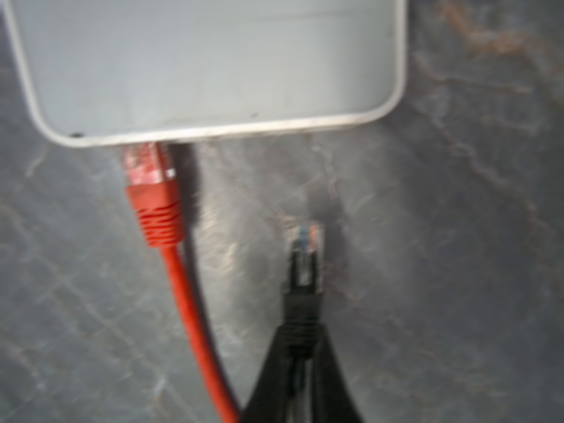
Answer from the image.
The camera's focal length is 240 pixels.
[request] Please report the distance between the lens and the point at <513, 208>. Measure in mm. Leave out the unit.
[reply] 89
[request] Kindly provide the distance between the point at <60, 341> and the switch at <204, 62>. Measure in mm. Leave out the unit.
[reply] 128
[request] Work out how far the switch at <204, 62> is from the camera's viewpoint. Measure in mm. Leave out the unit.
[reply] 65
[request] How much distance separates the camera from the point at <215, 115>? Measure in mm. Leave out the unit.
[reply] 68
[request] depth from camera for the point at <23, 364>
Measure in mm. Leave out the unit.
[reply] 116
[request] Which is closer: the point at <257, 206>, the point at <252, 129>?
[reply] point at <252, 129>
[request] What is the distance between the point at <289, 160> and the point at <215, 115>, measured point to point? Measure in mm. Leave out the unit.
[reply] 32
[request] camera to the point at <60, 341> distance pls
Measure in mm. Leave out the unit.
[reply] 113
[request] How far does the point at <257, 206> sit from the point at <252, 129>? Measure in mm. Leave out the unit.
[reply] 33
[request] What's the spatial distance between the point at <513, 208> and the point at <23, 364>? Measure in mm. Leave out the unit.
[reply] 219
